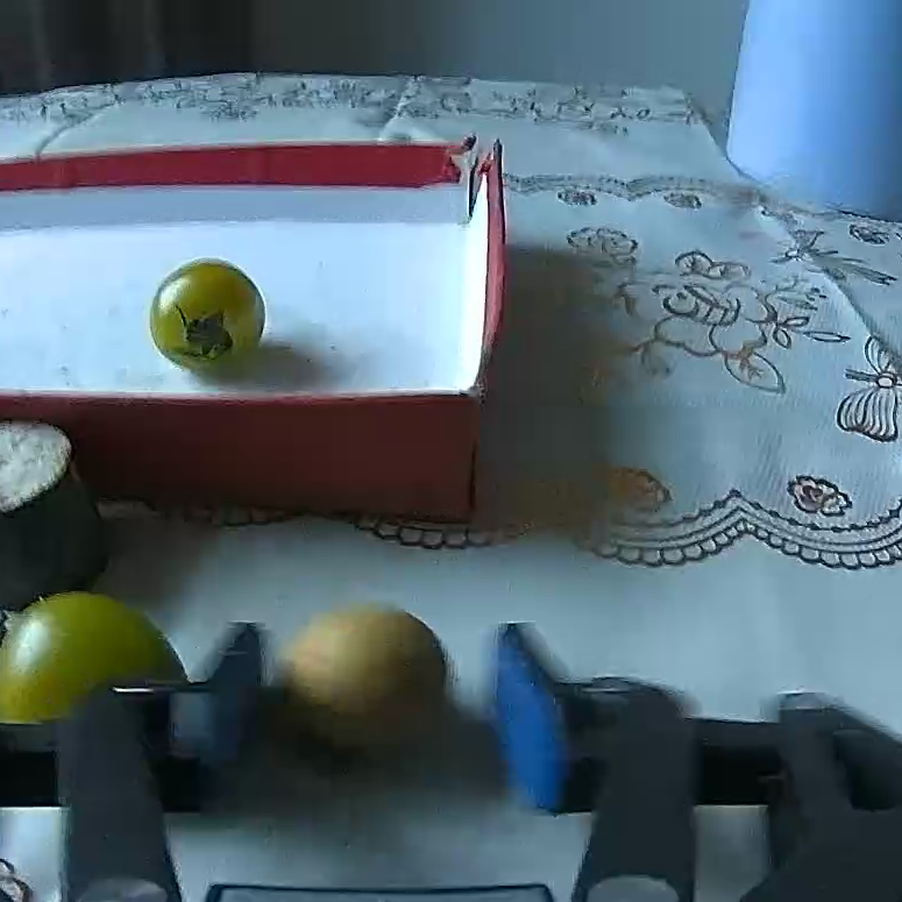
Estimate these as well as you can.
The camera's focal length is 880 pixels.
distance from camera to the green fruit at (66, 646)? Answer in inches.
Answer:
5.3 in
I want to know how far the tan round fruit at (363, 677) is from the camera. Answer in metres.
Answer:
0.124 m
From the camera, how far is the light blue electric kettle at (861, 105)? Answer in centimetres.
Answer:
37.7 cm
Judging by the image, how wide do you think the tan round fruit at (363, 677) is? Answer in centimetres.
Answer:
2.5 cm
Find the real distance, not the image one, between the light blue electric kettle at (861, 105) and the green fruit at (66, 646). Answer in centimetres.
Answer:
43.6 cm
